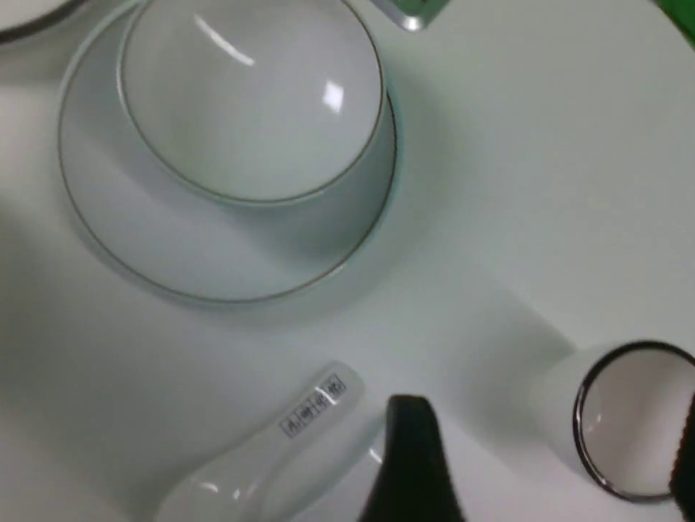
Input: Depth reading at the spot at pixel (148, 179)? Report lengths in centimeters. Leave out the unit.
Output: 35.0
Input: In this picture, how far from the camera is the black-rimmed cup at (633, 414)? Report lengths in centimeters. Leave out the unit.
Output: 35.8
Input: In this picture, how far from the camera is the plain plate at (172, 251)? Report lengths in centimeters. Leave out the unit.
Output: 34.7
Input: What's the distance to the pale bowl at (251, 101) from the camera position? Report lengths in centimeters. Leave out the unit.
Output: 35.7
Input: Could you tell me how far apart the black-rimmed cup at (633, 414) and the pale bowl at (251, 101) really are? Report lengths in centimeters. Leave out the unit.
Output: 26.5
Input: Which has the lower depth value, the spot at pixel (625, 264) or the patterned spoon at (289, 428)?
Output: patterned spoon at (289, 428)
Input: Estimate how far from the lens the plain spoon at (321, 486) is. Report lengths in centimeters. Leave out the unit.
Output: 35.9
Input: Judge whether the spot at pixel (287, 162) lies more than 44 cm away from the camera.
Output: Nope
